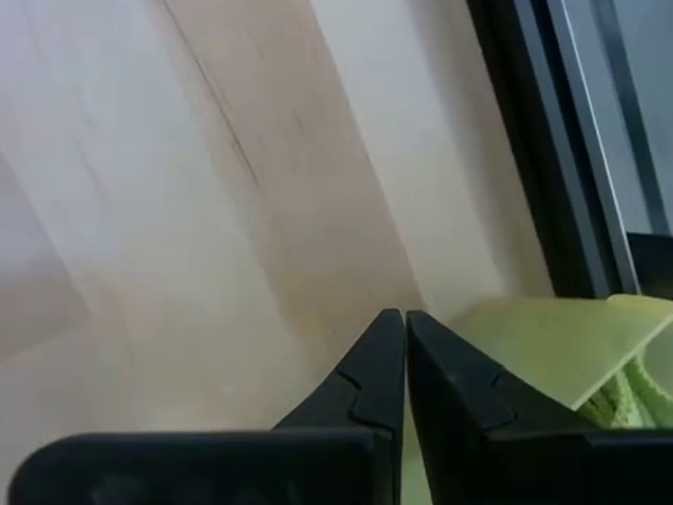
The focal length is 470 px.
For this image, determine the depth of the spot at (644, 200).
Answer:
I'd say 131 cm.
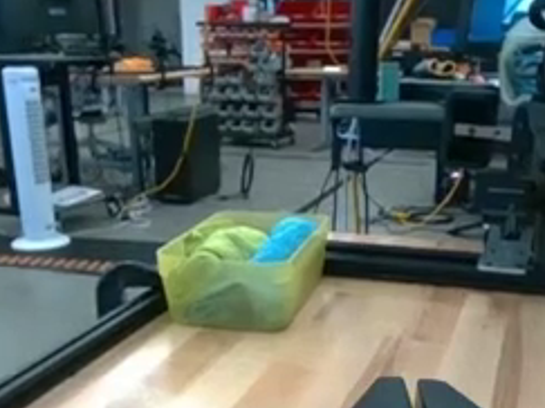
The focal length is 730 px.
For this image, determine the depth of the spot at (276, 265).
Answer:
I'd say 51 cm.
